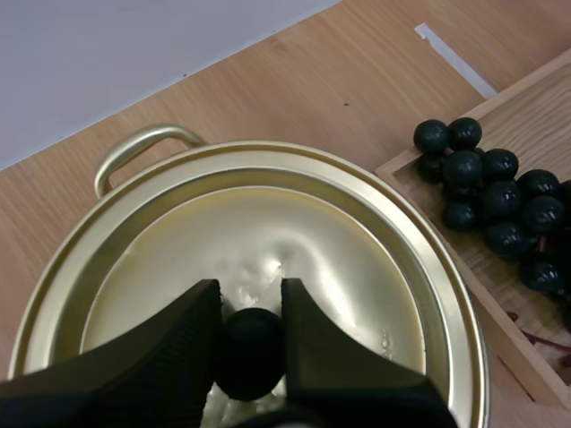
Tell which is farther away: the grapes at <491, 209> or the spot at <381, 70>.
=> spot at <381, 70>
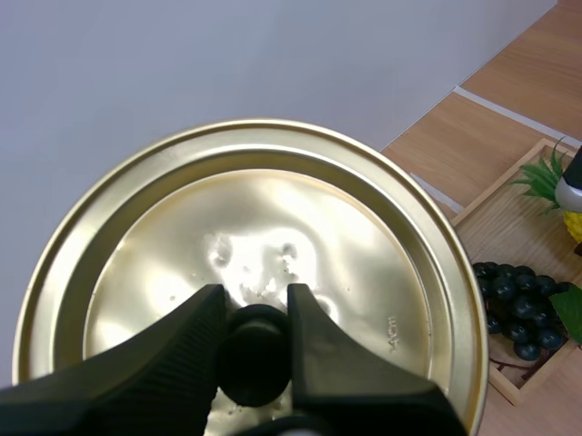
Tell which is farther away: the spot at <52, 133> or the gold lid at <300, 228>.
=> spot at <52, 133>
